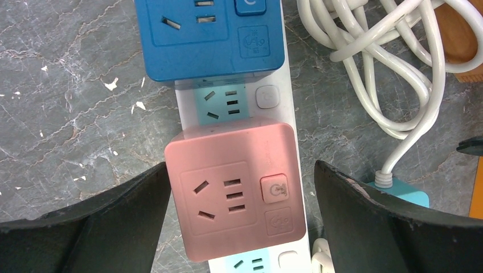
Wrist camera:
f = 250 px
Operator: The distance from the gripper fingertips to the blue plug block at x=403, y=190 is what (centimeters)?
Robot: 14
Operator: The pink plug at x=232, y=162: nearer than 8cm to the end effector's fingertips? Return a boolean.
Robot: true
